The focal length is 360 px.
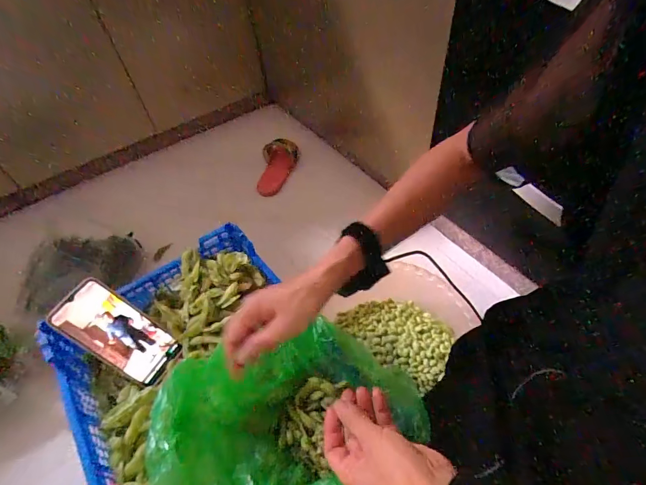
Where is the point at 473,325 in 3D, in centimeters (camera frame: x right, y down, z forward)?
(26.6, 14.7, 63.7)

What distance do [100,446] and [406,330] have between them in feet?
1.672

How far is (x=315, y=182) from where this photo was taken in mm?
1109

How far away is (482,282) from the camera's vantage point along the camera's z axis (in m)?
0.783

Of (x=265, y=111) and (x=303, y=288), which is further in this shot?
(x=265, y=111)

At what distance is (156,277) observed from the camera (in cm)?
55.0

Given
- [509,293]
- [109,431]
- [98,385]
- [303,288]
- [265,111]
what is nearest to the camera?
[303,288]

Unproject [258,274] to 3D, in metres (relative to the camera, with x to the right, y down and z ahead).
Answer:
(-0.097, 0.048, 0.539)

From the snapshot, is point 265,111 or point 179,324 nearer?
point 179,324

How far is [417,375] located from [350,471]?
337 mm

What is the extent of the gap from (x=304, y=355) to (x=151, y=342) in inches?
8.80

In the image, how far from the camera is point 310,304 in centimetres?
36.1

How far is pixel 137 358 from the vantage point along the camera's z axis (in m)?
0.504

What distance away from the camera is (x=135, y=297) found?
54.2 centimetres

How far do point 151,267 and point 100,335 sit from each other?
0.438 m

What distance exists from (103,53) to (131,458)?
26.94 inches

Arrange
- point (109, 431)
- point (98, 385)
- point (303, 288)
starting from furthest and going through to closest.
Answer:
point (98, 385) → point (109, 431) → point (303, 288)

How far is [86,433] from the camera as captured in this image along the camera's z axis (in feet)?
1.403

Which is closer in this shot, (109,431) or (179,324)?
(109,431)

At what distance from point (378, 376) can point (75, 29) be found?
2.518 feet

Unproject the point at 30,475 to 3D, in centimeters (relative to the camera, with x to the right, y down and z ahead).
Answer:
(-52.4, 41.7, 64.6)

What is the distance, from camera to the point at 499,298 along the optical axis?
750 millimetres

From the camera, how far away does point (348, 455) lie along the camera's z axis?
0.334 metres
